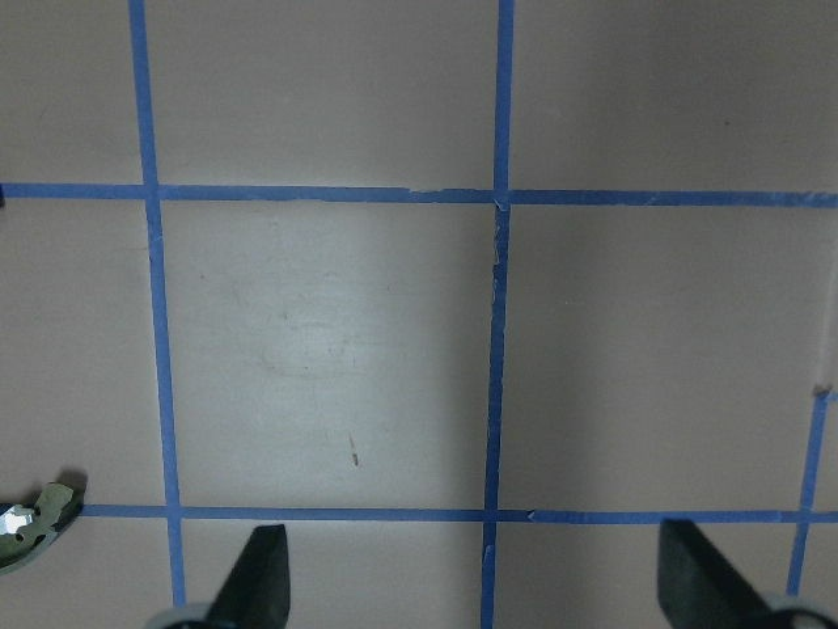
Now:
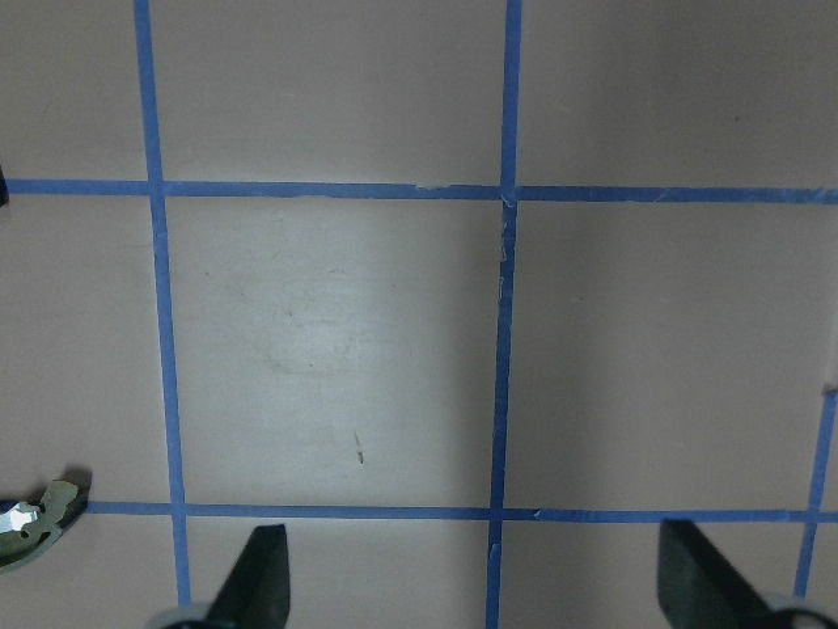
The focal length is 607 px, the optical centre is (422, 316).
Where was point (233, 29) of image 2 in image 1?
[228, 34]
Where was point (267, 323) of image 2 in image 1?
[262, 325]
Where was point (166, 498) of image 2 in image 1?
[162, 501]
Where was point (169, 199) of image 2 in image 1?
[164, 203]
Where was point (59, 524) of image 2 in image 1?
[54, 527]
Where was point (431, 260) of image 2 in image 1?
[425, 263]
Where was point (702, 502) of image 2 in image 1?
[696, 503]
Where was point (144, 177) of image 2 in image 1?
[140, 181]
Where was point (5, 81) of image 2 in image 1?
[1, 86]
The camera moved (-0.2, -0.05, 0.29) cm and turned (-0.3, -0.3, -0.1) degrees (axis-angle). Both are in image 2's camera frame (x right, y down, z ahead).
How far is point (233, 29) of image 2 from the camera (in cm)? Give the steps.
Match in image 1: (228, 34)
Lens distortion: small
Corrected for the turn = (228, 34) rotated by (0.3, 0.3, 0.1) degrees = (232, 30)
Disparity in x = 232 - 233 = -1 px, too small to triangulate
Depth ≈ 39.2 cm
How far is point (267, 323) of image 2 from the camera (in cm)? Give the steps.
Match in image 1: (262, 325)
Lens distortion: small
Corrected for the turn = (262, 325) rotated by (0.3, 0.3, 0.1) degrees = (265, 322)
Disparity in x = 265 - 267 = -2 px, too small to triangulate
Depth ≈ 43.1 cm
